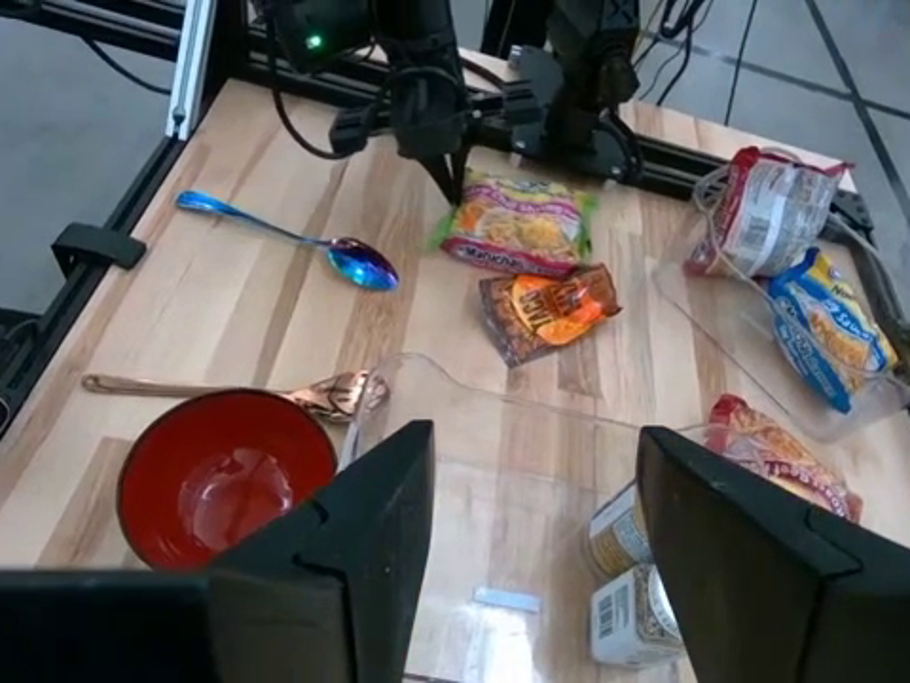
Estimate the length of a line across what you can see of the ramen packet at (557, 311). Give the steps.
Actual size ≈ 11.8 cm
Edge pixels: (486, 325), (614, 300)
Size in pixels = sqrt((614 - 486)^2 + (325 - 300)^2) = 130 px
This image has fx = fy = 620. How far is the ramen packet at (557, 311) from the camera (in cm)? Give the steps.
Distance = focal length * actual size / size in pixels = 620 * 11.8 / 130 = 56.3 cm
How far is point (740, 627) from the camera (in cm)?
7.2
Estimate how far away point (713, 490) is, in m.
0.078
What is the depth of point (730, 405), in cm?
49.8
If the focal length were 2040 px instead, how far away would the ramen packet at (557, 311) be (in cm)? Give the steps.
Distance = focal length * actual size / size in pixels = 2040 * 11.8 / 130 = 185.2 cm
